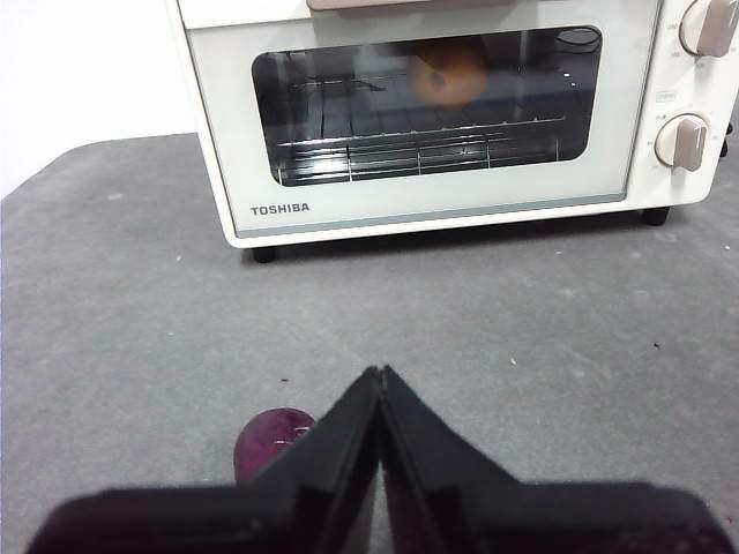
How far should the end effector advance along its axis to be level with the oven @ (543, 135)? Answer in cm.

~27.0 centimeters

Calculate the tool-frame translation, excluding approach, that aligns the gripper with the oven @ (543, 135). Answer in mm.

113 millimeters right, then 36 millimeters up

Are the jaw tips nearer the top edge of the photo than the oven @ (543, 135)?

no

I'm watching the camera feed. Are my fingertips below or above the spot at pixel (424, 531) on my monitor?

above

